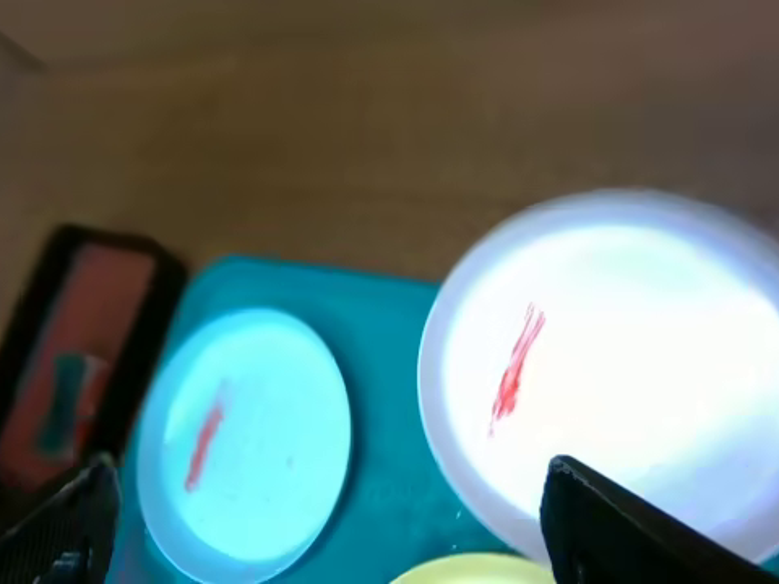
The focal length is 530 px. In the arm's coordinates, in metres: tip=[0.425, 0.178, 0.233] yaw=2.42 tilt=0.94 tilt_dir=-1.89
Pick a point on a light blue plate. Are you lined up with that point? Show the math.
Light blue plate: pixel (244, 453)
Spot straight below the gripper: (535, 507)
Gap right in the image ≈ -0.202 m
Gap up in the image ≈ 0.039 m
Image right, in the arm's axes = (cos(yaw), sin(yaw)) = (cos(2.42), sin(2.42)) = (-0.751, 0.661)
Image up, in the arm's axes = (-sin(yaw), cos(yaw)) = (-0.661, -0.751)
Move = gap right × image right + gap up × image up = -0.202 × (-0.751, 0.661) + 0.039 × (-0.661, -0.751) = (0.126, -0.163) m
Goal = tip + move = (0.425, 0.178) + (0.126, -0.163) = (0.551, 0.015) m
Distance to move = √(0.126² + (-0.163)²) = 0.206 m
Lined up (within 0.02 m)? 0.206 ≥ 0.02, so no
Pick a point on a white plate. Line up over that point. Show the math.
White plate: pixel (684, 380)
Spot straight below the gripper: (535, 507)
Gap right in the image ≈ 0.082 m
Gap up in the image ≈ 0.059 m
Image right, in the arm's axes = (cos(yaw), sin(yaw)) = (cos(2.42), sin(2.42)) = (-0.751, 0.661)
Image up, in the arm's axes = (-sin(yaw), cos(yaw)) = (-0.661, -0.751)
Move = gap right × image right + gap up × image up = 0.082 × (-0.751, 0.661) + 0.059 × (-0.661, -0.751) = (-0.101, 0.010) m
Goal = tip + move = (0.425, 0.178) + (-0.101, 0.010) = (0.324, 0.188) m
Distance to move = √((-0.101)² + 0.010²) = 0.101 m
Lined up already (within 0.02 m)? 0.101 ≥ 0.02, so no
